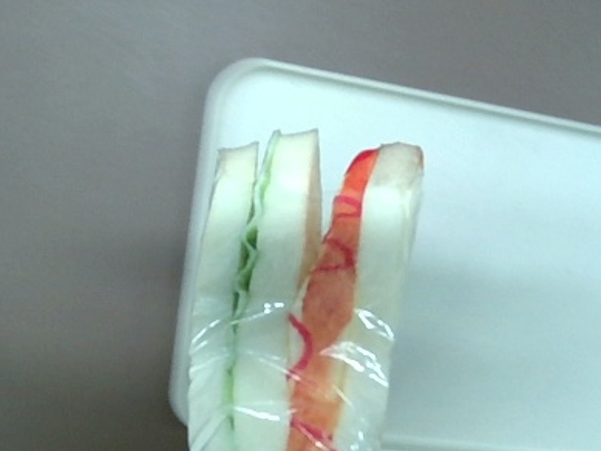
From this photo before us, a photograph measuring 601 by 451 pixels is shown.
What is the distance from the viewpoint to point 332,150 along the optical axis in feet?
1.350

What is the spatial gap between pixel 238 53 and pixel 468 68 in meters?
0.156

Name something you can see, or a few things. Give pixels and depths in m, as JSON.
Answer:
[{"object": "sandwich", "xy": [294, 363], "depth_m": 0.115}, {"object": "tray", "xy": [533, 301], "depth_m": 0.438}]

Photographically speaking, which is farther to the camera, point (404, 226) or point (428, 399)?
point (428, 399)

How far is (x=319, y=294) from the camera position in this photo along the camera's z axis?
12.2cm

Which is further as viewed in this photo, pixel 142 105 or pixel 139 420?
pixel 139 420

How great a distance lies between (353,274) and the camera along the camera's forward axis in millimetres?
124

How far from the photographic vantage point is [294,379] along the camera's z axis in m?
0.114

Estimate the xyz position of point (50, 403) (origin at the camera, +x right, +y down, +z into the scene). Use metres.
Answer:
(-0.177, 0.127, 0.428)

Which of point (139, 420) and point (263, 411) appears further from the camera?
point (139, 420)

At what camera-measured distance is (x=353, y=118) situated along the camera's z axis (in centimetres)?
41.0

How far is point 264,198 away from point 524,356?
0.376 m

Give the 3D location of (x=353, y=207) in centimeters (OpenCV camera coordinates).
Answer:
(1.2, -0.4, 13.4)

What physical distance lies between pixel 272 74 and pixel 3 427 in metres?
0.310

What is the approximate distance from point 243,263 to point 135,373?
33.5cm

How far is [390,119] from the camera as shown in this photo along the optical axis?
16.18 inches

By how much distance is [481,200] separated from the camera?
423 mm

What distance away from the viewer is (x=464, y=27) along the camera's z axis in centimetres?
40.6
